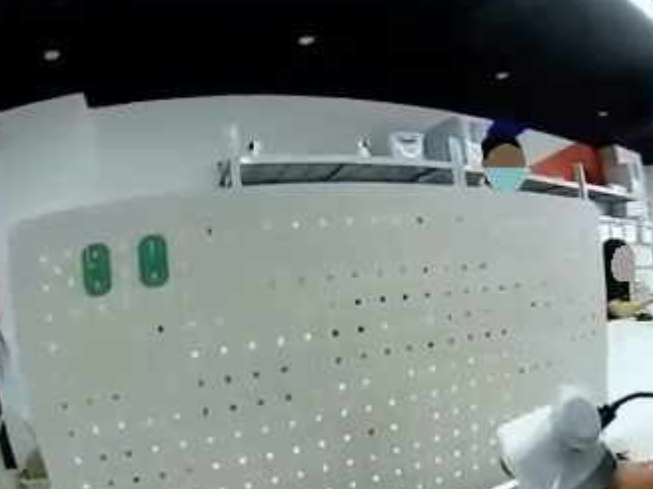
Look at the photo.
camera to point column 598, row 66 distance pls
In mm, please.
2948 mm.
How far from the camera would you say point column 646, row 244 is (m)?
3.77 m.
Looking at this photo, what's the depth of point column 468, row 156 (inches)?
115 in.
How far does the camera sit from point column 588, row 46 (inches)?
106 in.
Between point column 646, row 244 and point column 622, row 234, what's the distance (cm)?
56 cm.
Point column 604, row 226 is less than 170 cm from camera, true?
No.
